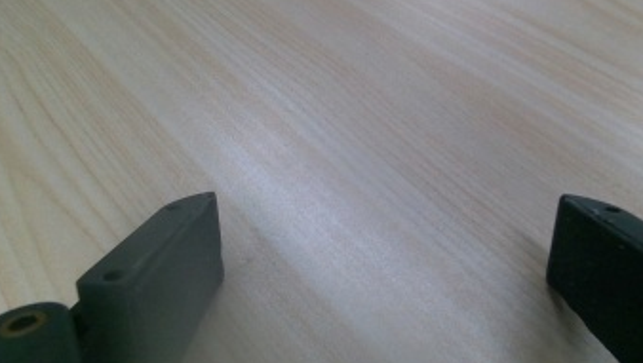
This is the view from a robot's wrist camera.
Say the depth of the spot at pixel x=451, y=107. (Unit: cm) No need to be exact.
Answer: 13 cm.
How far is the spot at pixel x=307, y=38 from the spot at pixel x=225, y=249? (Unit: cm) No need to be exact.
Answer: 8 cm.
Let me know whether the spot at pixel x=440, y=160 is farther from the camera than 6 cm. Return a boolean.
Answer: True
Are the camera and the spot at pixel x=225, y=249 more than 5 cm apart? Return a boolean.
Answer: True
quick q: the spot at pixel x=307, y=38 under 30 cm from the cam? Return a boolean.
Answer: True
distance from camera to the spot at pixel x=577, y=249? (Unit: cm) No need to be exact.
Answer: 8 cm.
